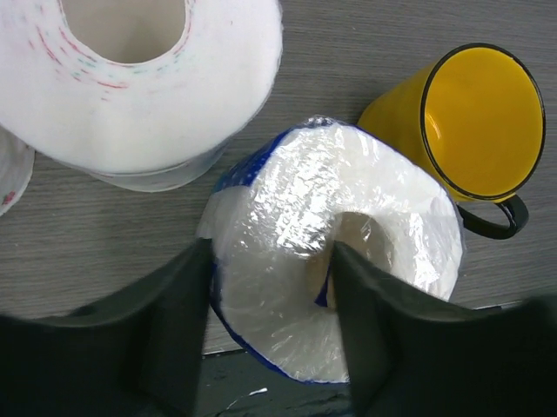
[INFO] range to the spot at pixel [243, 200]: 120 millimeters
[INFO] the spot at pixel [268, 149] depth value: 125 millimeters
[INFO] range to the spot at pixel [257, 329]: 122 millimeters
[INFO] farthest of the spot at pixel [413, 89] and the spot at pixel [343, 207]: the spot at pixel [413, 89]
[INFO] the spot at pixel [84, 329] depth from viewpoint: 51 millimeters
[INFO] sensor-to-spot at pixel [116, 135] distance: 110 millimeters
